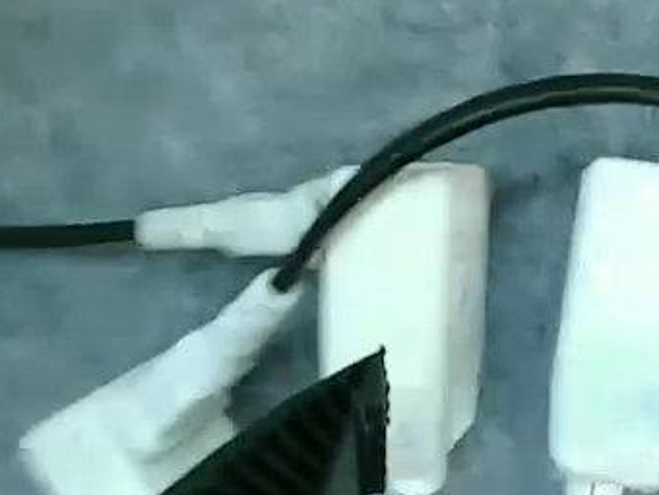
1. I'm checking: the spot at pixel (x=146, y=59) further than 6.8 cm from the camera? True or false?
True
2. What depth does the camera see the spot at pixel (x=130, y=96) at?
About 16.9 cm
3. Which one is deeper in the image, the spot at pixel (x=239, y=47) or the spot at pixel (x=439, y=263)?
The spot at pixel (x=239, y=47)
